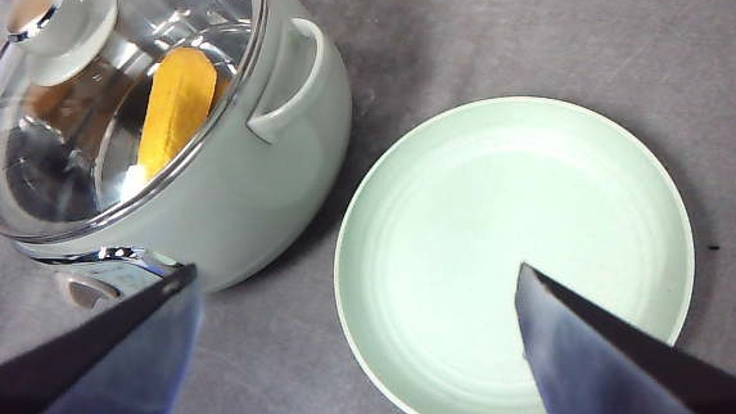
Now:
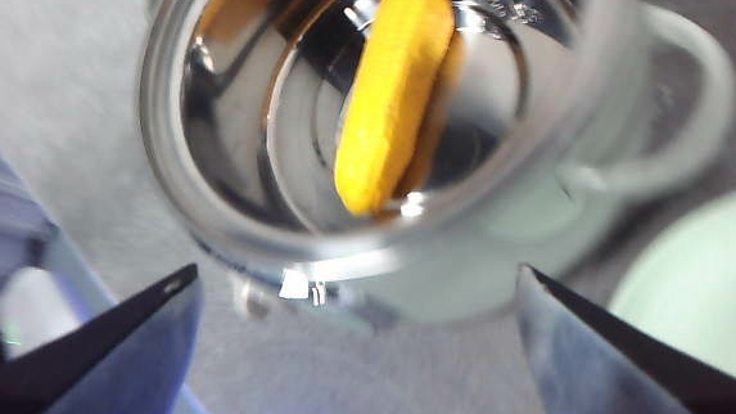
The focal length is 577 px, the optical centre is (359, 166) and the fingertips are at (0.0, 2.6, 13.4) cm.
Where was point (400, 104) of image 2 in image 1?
[175, 130]
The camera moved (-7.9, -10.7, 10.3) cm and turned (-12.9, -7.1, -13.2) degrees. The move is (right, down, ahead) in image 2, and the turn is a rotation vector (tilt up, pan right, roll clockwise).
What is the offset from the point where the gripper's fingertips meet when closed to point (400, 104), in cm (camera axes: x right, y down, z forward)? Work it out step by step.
Same point in image 1: (175, 130)
Lens distortion: small
Corrected for the turn = (175, 130) rotated by (12.9, 7.1, 13.2) degrees = (272, -35)
Shift in y = -35 - 104 = -139 px
Pixels from centre = -35 - 166 = -201 px
Depth = (focal length * move down - pixels from centre * move ahead) / shift = (577 * (-10.7) - (-201) * 10.3) / (-139) = (-6173.9 - (-2070.3)) / (-139) = -4103.6 / (-139) = 29.5 cm
Right of the camera = (x - centre x) * depth / focal length = (400 - 359) * 29.5 / 577 = 2.1 cm
Down from the camera = (y - centre y) * depth / focal length = (104 - 166) * 29.5 / 577 = -3.2 cm
Offset = (right, down, depth) - fingertips = (2.1, -3.2, 29.5) - (0.0, 2.6, 13.4) = (2.1, -5.8, 16.1) cm
Would the fingertips close on that exact spot? no
